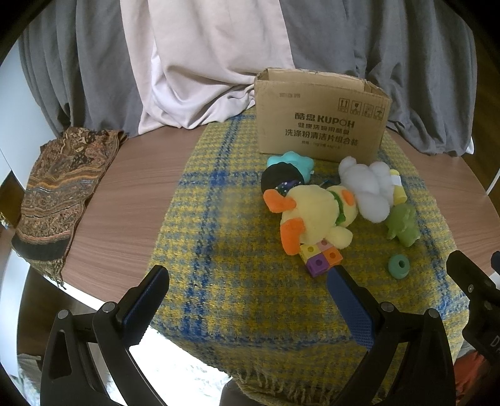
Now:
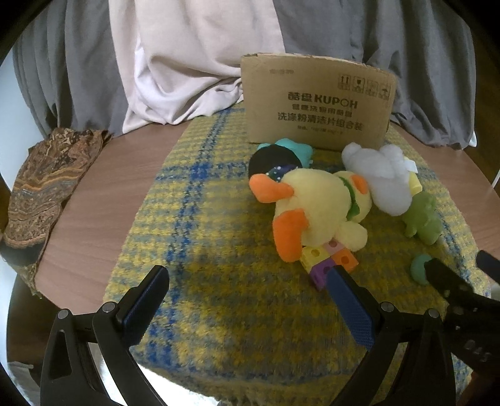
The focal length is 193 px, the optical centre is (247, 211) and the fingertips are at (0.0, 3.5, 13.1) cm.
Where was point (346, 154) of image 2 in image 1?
[342, 167]
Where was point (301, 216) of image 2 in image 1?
[300, 224]
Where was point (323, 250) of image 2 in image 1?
[316, 248]
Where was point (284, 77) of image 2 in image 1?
[292, 100]
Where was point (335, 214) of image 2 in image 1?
[325, 222]
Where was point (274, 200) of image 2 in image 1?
[281, 211]
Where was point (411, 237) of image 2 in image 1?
[391, 239]
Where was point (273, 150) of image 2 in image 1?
[281, 167]
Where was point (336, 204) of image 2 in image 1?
[326, 214]
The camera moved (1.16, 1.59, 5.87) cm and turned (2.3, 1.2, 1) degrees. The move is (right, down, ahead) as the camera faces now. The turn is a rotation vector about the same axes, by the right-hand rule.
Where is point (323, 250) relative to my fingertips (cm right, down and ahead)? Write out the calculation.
Same point in image 1: (316, 248)
Lens distortion: small
With the camera's turn undone = (316, 248) rotated by (-2.3, -1.2, -1) degrees = (313, 255)
Shift in x = 313 − 323 = -10 px
Pixels from centre = 313 − 247 = 66 px
Depth = (focal length × move right − pixels from centre × move ahead) ÷ shift = (193 × 1.16 − 66 × 5.87) ÷ (-10) = (223.88 − 387.42) ÷ (-10) = -163.54 ÷ (-10) = 16.4 cm
Right of the camera ≈ 6.9 cm
Down from the camera ≈ 3.5 cm
Offset = (right, down, depth) − fingertips = (6.9, 3.5, 16.4) − (0.0, 3.5, 13.1) = (6.9, 0.0, 3.3) cm
Between the fingers? no
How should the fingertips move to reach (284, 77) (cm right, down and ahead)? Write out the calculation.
Same point in image 1: (292, 100)
Lens distortion: too large to triangulate
Depth ≈ 21.4 cm
Right of the camera ≈ 5.0 cm
Down from the camera ≈ -18.4 cm
Offset = (right, down, depth) − fingertips = (5.0, -18.4, 21.4) − (0.0, 3.5, 13.1) = (5.0, -21.9, 8.3) cm
Between the fingers? no
